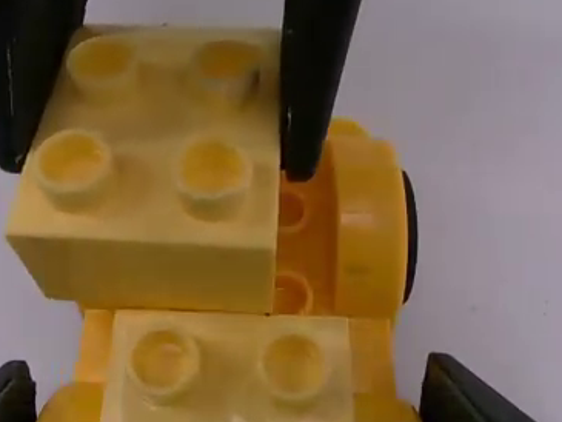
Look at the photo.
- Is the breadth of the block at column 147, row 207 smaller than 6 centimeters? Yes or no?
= yes
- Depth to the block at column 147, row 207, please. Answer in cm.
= 7.0
